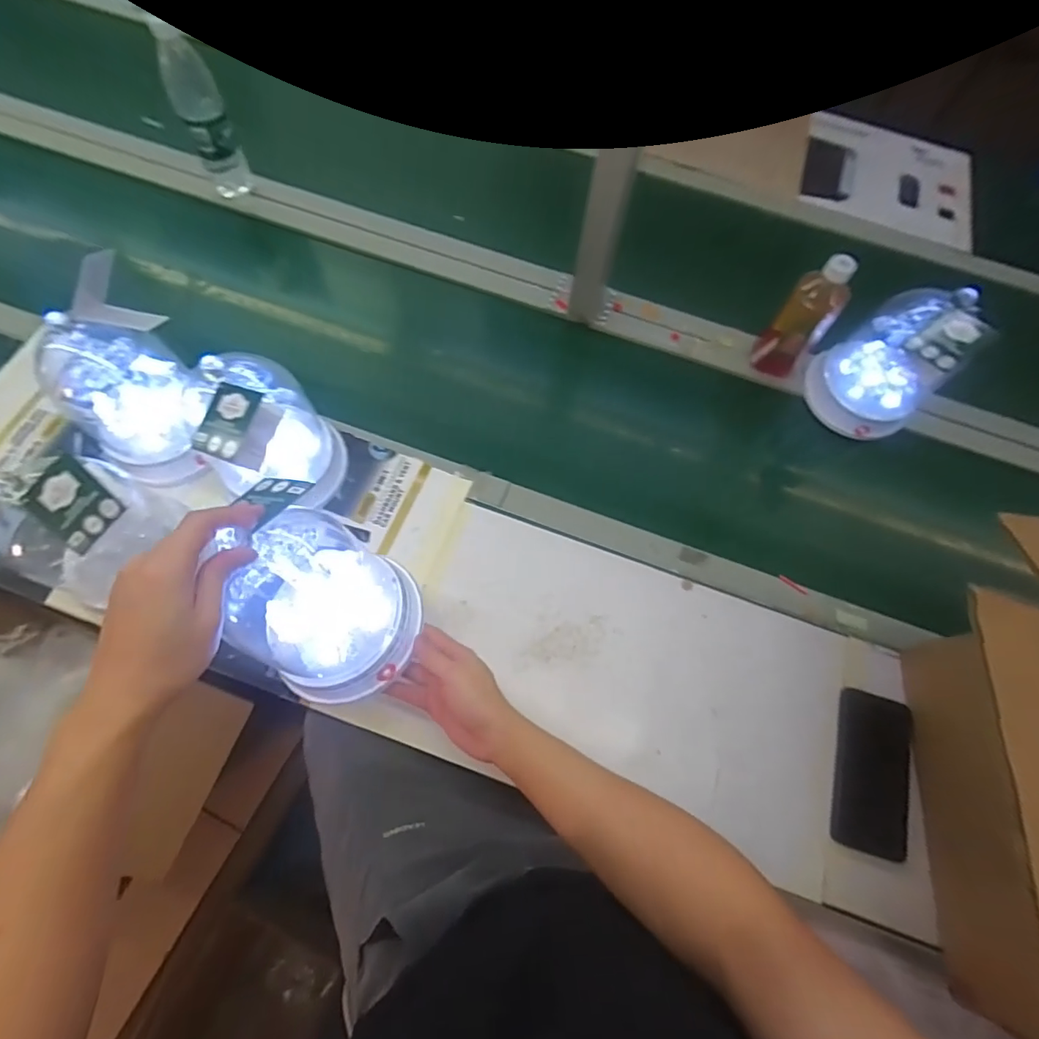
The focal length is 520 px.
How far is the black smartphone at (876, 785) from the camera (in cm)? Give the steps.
Edge pixels: (877, 695), (868, 855)
Physical span across the view ≈ 17.9 cm
Span in pixels = √((877 − 868)² + (855 − 695)²) = 160 px
Depth = focal length × physical span / span in pixels = 520 × 17.9 / 160 = 58.2 cm
